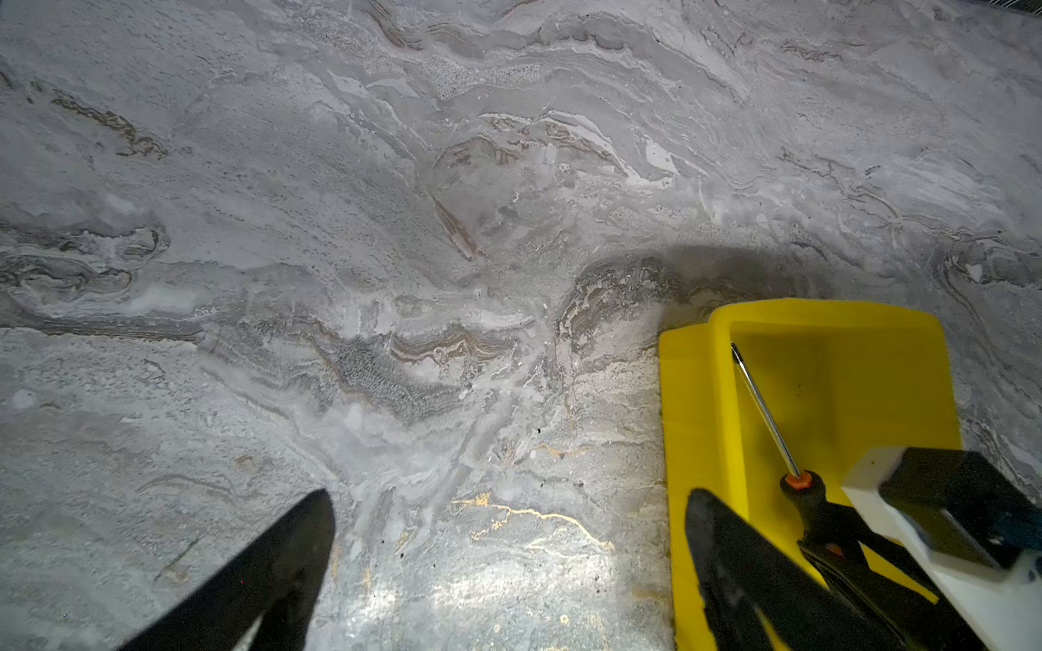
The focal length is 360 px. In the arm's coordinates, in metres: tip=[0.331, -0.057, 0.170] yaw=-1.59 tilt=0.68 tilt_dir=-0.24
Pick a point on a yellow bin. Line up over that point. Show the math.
Yellow bin: pixel (848, 362)
Going straight down, the gripper lands at: (469, 435)
Offset right in the picture ≈ 0.311 m
Offset up in the picture ≈ 0.047 m
Picture right, in the arm's axes = (cos(yaw), sin(yaw)) = (cos(-1.59), sin(-1.59)) = (-0.019, -1.000)
Picture up, in the arm's axes = (-sin(yaw), cos(yaw)) = (1.000, -0.019)
Move = offset right × picture right + offset up × picture up = 0.311 × (-0.019, -1.000) + 0.047 × (1.000, -0.019) = (0.041, -0.312) m
Goal = tip + move = (0.331, -0.057) + (0.041, -0.312) = (0.372, -0.369) m
Length of the move = √(0.041² + (-0.312)²) = 0.315 m
Lined up before moving (within 0.02 m)? 0.315 ≥ 0.02, so no
